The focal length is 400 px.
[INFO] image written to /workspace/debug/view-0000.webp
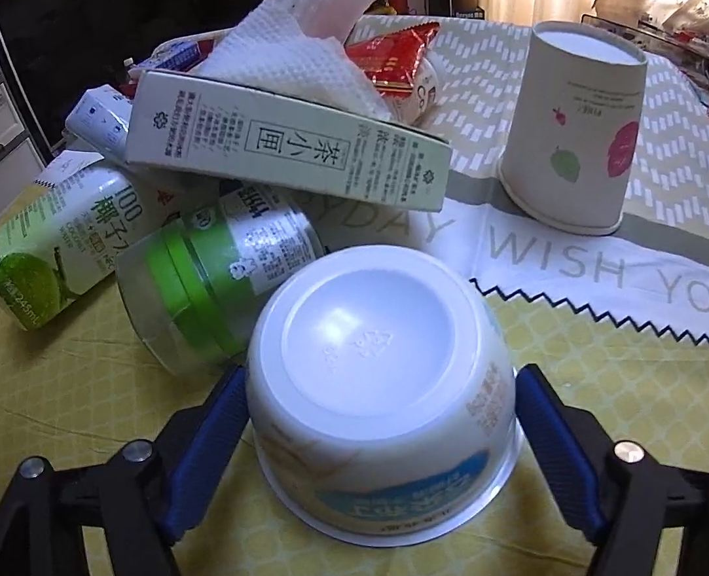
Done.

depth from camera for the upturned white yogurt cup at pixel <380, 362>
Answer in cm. 8.9 centimetres.
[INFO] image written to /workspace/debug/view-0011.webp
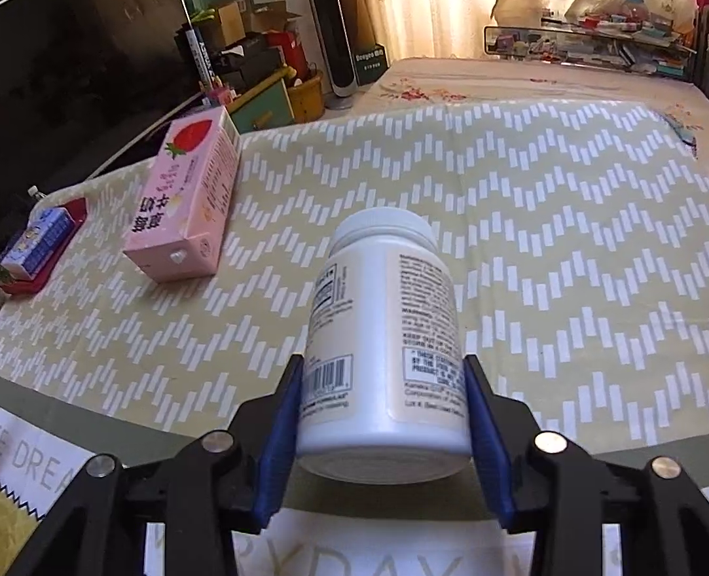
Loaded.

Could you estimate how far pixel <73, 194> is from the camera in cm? 33.3 centimetres.
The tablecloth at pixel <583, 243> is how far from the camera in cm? 18.2 centimetres.
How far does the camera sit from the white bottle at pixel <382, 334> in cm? 9.8 centimetres.
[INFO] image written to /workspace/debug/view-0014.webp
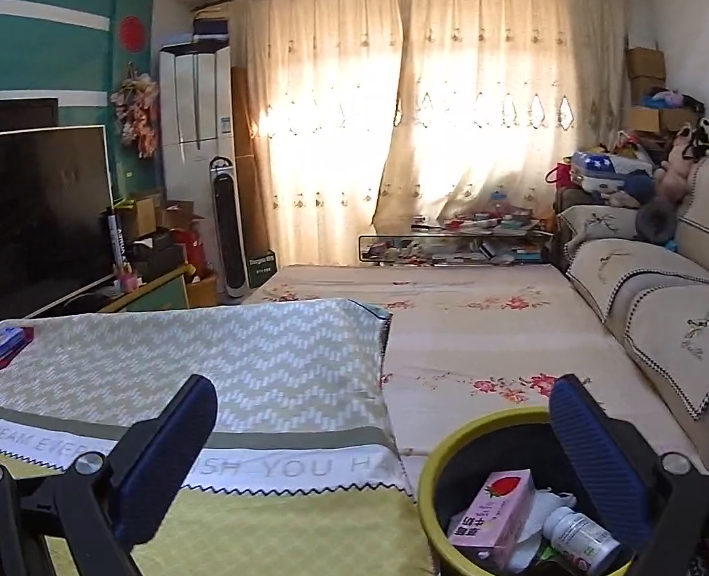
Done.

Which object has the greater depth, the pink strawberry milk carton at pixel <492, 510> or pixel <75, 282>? Pixel <75, 282>.
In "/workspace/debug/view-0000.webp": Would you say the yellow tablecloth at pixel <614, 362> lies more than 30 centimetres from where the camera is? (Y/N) N.
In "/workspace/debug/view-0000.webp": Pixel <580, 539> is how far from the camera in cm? 9.3 centimetres.
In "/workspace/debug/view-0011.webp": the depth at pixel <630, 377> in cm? 13.4 centimetres.
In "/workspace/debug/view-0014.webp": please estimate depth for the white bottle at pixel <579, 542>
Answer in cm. 27.6 centimetres.
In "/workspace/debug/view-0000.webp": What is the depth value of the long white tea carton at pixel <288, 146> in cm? 12.3 centimetres.
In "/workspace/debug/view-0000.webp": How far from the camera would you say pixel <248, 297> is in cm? 12.6 centimetres.
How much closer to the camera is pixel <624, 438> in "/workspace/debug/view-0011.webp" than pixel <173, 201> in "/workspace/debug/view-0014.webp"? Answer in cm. 224.9 centimetres.
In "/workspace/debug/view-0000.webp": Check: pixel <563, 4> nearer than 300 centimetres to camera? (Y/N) Y.
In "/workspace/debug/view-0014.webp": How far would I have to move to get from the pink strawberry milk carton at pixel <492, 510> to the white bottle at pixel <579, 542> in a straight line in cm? 9.4 centimetres.
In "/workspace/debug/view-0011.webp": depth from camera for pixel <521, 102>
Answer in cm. 25.2 centimetres.
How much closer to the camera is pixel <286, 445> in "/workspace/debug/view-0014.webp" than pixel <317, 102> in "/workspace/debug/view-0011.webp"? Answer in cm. 176.2 centimetres.
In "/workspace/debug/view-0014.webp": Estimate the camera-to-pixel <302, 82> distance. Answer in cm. 264.9 centimetres.
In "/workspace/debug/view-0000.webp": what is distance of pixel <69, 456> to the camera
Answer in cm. 12.9 centimetres.
